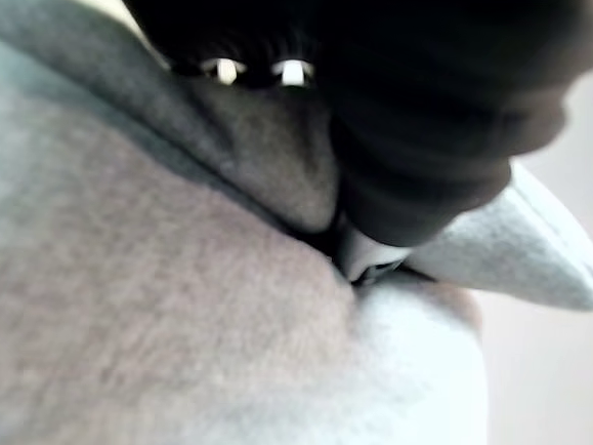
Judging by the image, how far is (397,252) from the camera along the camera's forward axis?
0.257ft

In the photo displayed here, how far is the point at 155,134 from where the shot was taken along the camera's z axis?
8.1 cm

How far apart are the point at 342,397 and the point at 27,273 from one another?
0.246 feet

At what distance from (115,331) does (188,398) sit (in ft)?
0.065

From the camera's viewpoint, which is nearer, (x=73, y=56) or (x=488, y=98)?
(x=488, y=98)

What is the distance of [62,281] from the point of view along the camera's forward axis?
0.057 metres

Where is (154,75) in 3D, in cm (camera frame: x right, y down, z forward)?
(-3.6, -3.7, 8.1)

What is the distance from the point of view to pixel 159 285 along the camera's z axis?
6.7cm

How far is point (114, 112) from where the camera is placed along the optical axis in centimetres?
7.6

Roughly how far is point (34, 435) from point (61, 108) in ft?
0.199

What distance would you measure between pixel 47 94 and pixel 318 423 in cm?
9.5

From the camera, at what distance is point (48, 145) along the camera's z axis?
0.062m

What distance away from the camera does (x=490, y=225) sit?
7.9cm

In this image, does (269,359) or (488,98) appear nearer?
(488,98)

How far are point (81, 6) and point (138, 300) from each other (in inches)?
2.77

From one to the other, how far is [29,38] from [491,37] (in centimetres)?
9.1

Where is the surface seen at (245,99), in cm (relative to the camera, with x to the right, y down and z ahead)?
(-1.3, -3.2, 8.3)

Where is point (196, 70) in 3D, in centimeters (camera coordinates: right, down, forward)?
(-2.6, -4.0, 8.3)

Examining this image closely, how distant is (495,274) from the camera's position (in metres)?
0.085

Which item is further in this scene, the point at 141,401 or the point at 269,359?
the point at 269,359

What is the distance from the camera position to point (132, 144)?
0.245 ft
